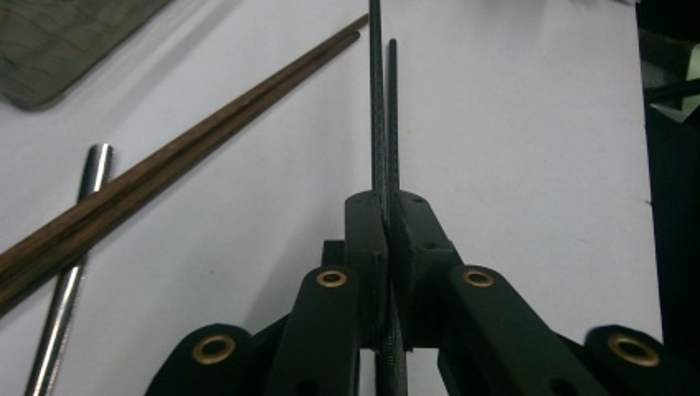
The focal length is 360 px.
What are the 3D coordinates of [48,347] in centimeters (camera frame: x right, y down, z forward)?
(-9.4, 4.7, 11.1)

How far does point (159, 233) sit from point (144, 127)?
0.173ft

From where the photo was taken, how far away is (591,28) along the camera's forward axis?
0.763 feet

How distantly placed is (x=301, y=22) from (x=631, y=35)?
8.47 inches

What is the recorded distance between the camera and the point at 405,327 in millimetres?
79

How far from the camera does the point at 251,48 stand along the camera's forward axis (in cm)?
18.8

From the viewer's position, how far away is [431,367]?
0.11 m

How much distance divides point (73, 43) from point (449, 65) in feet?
0.59

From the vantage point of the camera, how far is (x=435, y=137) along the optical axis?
173 millimetres

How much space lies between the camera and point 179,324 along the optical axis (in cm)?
11.9

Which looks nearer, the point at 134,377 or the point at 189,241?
the point at 134,377

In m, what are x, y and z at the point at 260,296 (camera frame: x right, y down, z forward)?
(-0.032, 0.035, 0.127)

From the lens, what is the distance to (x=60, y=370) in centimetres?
10.9

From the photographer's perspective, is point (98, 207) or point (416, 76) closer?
point (98, 207)

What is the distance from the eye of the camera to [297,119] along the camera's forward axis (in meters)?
0.17

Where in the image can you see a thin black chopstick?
(377, 99)

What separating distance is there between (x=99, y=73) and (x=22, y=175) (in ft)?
0.19

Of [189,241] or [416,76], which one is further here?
[416,76]
